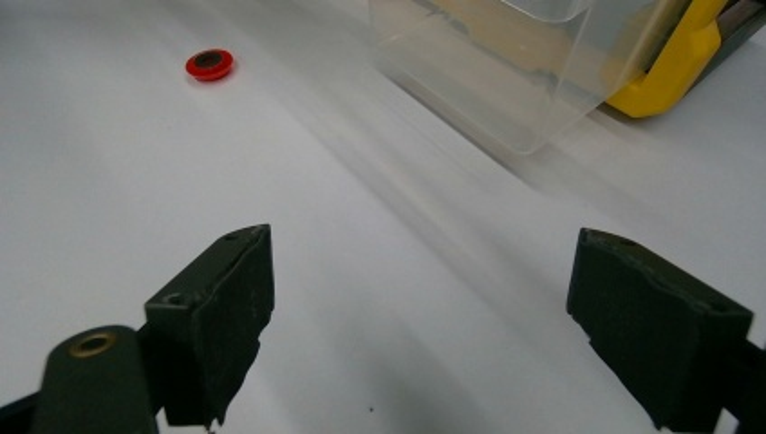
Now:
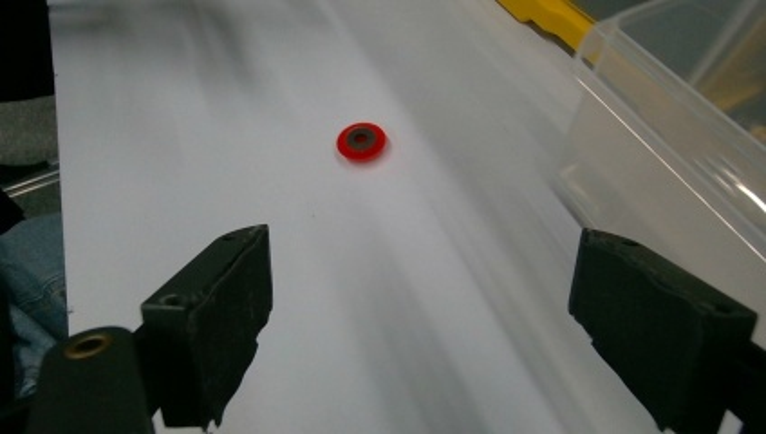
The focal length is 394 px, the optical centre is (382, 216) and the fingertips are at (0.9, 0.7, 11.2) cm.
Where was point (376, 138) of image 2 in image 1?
[224, 60]
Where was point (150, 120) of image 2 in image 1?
out of view
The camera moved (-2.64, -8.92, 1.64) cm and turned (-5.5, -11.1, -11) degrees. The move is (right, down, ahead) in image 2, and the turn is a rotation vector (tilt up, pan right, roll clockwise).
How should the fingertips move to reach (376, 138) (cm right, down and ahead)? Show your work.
Same point in image 1: (224, 60)
Lens distortion: small
Without the rotation = (224, 60) rotated by (5.5, 11.1, 11) degrees = (337, 3)
Shift in y = 3 − 138 = -135 px
Pixels from centre = 3 − 216 = -213 px
Depth = (focal length × move down − pixels from centre × move ahead) ÷ shift = (394 × (-8.92) − (-213) × 1.64) ÷ (-135) = (-3514.48 − (-349.32)) ÷ (-135) = -3165.16 ÷ (-135) = 23.4 cm
Right of the camera = (x − centre x) × depth ÷ focal length = (376 − 382) × 23.4 ÷ 394 = -0.4 cm
Down from the camera = (y − centre y) × depth ÷ focal length = (138 − 216) × 23.4 ÷ 394 = -4.6 cm
From the fingertips = (right, down, depth) − fingertips = (-0.4, -4.6, 23.4) − (0.9, 0.7, 11.2) = (-1.3, -5.3, 12.2) cm
Is that point where the fingertips would close? no
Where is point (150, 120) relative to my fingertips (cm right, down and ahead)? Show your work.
Same point in image 1: out of view, so can't triangulate
Estimated depth ≈ 26.9 cm
Right of the camera ≈ -16.0 cm
Down from the camera ≈ -6.7 cm
From the fingertips = (right, down, depth) − fingertips = (-16.0, -6.7, 26.9) − (0.9, 0.7, 11.2) = (-16.9, -7.4, 15.7) cm
Is that point where the fingertips would close? no
